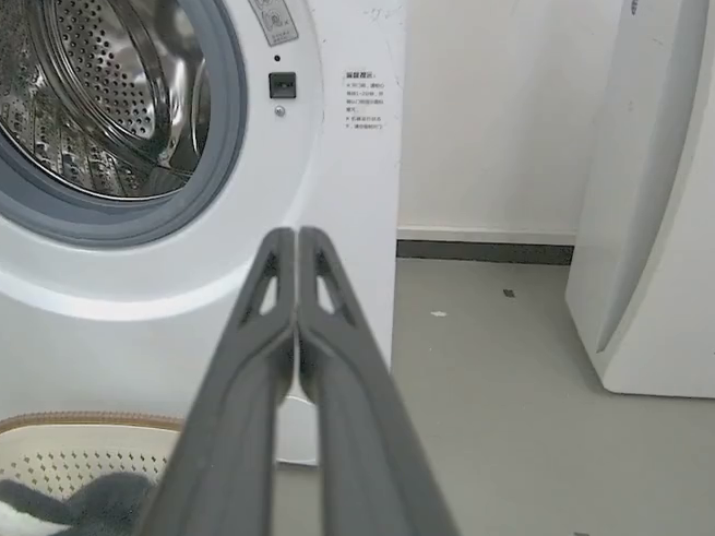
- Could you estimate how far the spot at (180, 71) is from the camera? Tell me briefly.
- I'd say 0.777 metres.
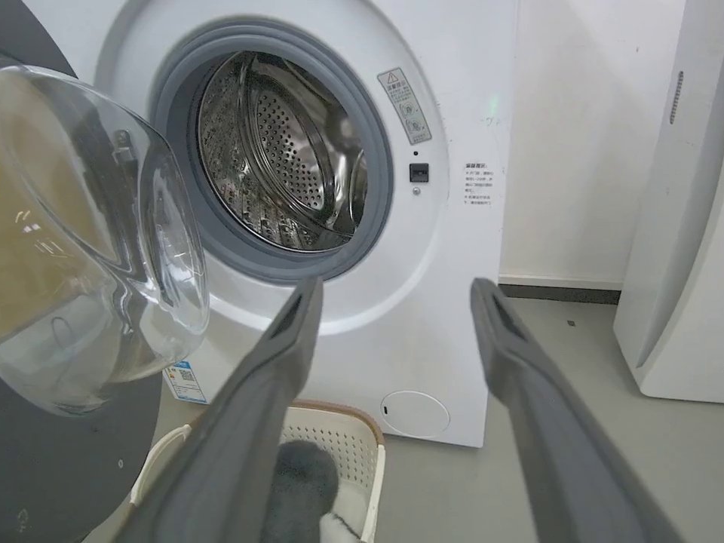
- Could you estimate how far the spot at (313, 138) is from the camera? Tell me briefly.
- I'd say 0.831 metres.
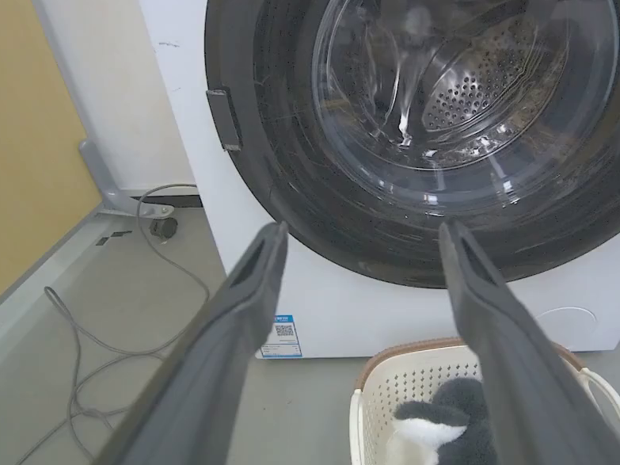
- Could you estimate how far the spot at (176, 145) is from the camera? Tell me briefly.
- I'd say 1.073 metres.
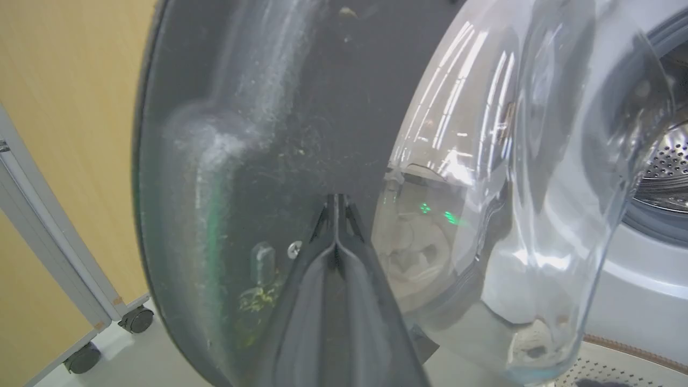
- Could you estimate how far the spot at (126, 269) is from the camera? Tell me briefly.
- I'd say 0.545 metres.
